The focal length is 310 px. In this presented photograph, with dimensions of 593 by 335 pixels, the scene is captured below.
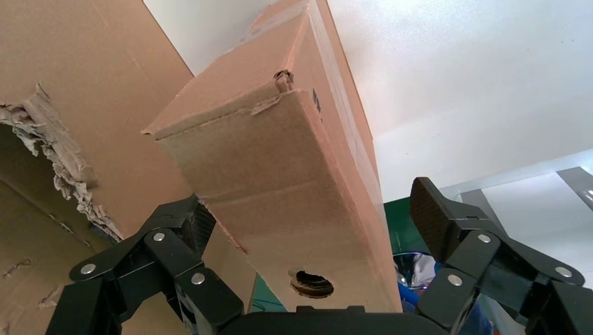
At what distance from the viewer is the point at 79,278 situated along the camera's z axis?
3.50 inches

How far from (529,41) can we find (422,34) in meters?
0.11

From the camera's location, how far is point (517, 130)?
38.1 centimetres

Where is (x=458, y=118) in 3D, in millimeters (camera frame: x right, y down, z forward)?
(200, -65, 375)

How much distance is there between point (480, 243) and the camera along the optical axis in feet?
0.33

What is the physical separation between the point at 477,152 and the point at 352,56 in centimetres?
22.7

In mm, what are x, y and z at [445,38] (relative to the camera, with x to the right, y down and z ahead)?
(151, -136, 307)

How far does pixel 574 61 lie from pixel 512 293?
1.124ft

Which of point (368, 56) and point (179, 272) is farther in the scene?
point (368, 56)

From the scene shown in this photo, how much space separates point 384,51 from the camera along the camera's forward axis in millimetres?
321

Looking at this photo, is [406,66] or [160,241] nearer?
[160,241]

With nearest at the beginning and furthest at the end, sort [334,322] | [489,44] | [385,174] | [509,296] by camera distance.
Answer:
[334,322] → [509,296] → [489,44] → [385,174]

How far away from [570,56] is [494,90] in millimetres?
70

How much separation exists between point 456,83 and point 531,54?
0.239ft

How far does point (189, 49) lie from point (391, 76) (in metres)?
0.23

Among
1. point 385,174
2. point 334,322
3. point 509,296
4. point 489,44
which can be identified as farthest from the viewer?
point 385,174

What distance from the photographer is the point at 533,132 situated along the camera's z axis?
0.38 metres

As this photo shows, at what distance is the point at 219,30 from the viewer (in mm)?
316

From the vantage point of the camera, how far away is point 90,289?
0.08m

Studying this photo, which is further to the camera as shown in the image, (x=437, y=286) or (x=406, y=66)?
(x=406, y=66)

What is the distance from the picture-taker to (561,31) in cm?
29.5

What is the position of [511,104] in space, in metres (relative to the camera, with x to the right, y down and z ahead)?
(0.253, -0.079, 0.355)

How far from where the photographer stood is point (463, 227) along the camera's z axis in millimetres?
114
